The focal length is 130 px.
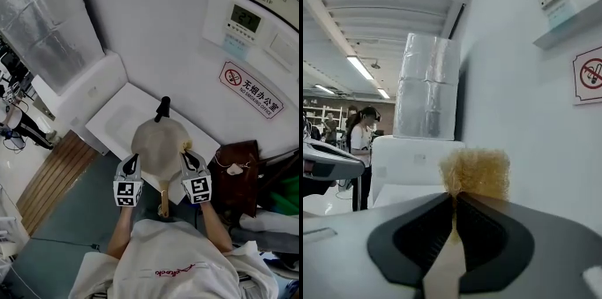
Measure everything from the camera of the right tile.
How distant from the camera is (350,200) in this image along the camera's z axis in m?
2.097

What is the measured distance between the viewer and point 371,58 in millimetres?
2389

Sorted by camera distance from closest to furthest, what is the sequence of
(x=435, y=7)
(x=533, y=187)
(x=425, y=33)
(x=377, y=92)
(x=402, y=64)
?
1. (x=533, y=187)
2. (x=402, y=64)
3. (x=435, y=7)
4. (x=425, y=33)
5. (x=377, y=92)

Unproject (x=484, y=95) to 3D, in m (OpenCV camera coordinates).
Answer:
(0.152, -0.253, 0.585)

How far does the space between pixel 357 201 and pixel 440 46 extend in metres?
2.101

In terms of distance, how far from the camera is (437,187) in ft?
2.295

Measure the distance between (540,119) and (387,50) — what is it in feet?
10.171

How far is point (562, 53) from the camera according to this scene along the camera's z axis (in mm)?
208

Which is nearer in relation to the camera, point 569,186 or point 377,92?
point 569,186

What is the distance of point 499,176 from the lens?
11.8cm

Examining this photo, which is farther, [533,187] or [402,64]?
[402,64]

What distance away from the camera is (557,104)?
25.0 centimetres

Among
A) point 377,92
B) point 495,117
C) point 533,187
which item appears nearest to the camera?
point 533,187

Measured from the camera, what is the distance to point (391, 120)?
4.115 metres

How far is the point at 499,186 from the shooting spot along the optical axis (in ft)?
0.391

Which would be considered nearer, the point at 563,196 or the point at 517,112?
the point at 563,196

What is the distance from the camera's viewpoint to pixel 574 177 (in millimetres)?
218

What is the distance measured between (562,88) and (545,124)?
0.319 ft

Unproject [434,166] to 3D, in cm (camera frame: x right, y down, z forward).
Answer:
(-9.5, 9.2, 72.4)

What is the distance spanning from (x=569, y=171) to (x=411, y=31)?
2.546m

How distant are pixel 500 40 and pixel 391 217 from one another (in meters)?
0.666

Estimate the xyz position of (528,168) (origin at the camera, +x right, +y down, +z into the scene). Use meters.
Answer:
(0.210, 0.057, 0.343)

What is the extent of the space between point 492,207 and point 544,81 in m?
0.357
